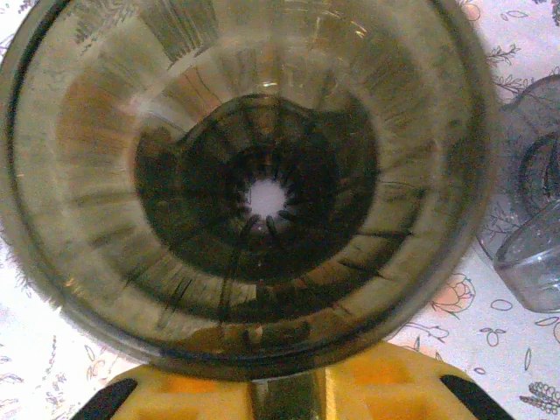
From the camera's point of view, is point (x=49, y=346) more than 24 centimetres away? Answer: nope
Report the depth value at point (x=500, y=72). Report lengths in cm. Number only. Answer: 15.8
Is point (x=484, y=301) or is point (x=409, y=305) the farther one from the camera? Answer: point (x=484, y=301)
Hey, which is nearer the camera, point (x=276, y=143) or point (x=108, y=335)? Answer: point (x=108, y=335)
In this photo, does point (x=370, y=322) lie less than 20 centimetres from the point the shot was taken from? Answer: yep
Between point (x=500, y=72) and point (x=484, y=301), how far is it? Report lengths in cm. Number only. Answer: 10.5
